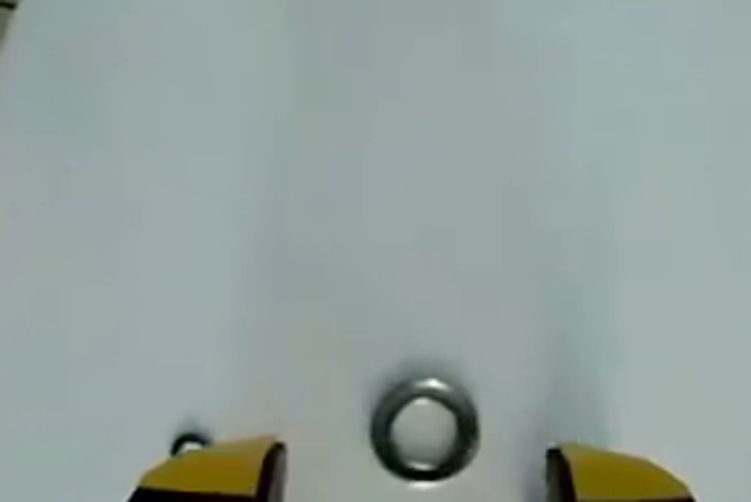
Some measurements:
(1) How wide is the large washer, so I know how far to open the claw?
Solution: 1.3 in
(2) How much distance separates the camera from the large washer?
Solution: 6.8 in
